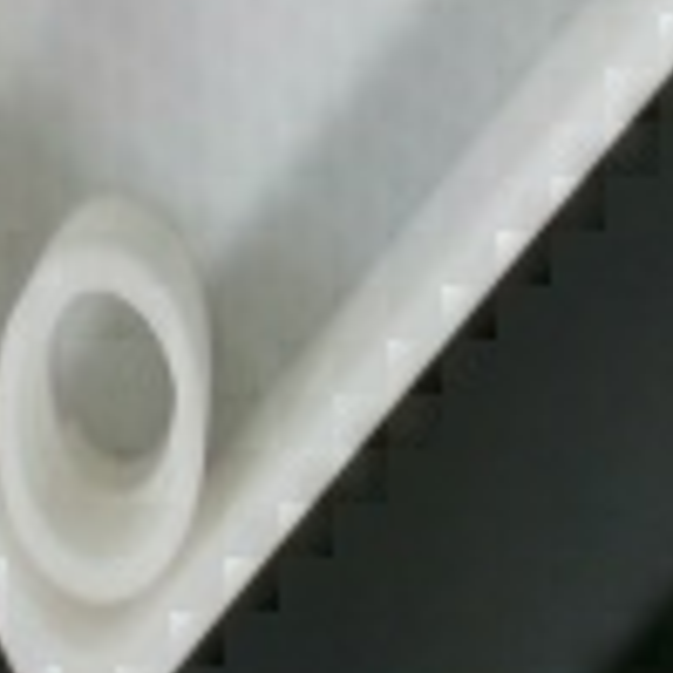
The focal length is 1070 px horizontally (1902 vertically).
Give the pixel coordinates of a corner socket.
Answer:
(105, 404)

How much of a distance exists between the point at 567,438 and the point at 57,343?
9.4cm

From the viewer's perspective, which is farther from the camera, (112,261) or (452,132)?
(452,132)

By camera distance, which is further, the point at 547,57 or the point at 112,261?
the point at 547,57

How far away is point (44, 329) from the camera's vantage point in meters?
0.168

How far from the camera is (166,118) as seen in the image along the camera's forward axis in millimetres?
187

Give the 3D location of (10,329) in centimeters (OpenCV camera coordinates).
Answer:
(-5.1, -0.1, 16.6)

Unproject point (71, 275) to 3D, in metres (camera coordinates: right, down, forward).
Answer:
(-0.041, -0.005, 0.166)

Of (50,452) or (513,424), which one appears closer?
(50,452)

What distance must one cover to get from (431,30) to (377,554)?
0.181ft

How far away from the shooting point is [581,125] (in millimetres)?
170

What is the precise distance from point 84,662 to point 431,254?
0.226ft

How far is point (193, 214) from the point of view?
190 millimetres

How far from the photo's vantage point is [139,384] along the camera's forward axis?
193 mm

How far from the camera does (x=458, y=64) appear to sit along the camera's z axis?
0.190 metres

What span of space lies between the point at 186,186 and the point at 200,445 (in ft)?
0.101

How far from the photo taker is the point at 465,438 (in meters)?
0.200

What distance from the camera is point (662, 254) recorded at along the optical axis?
199 millimetres
